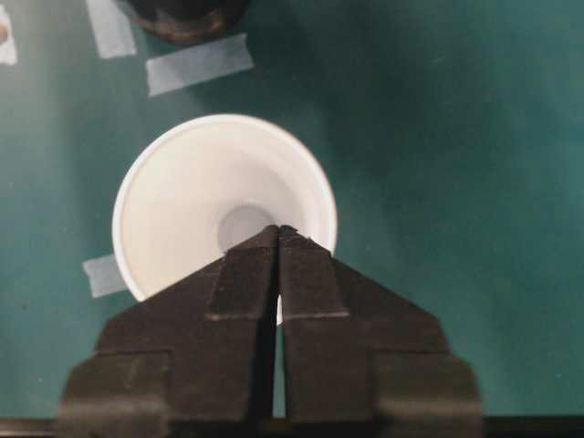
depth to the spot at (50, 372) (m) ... 0.28
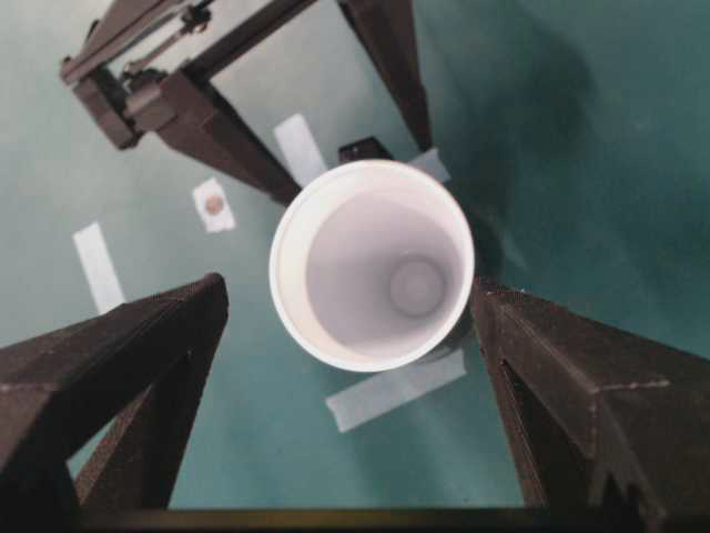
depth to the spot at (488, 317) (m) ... 0.14
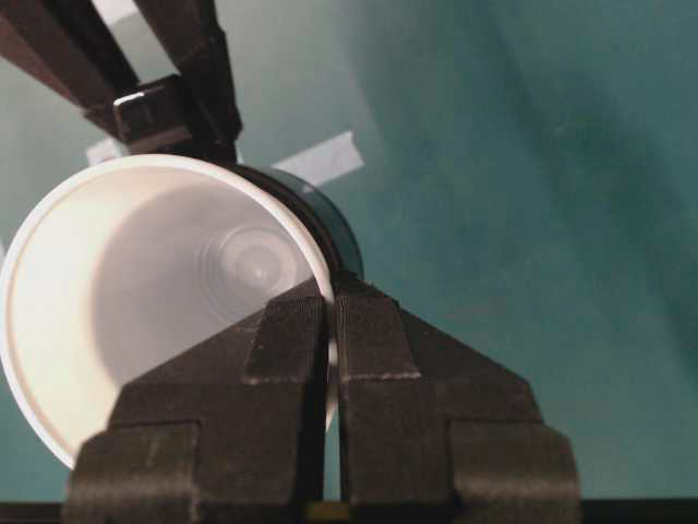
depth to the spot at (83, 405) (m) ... 0.16
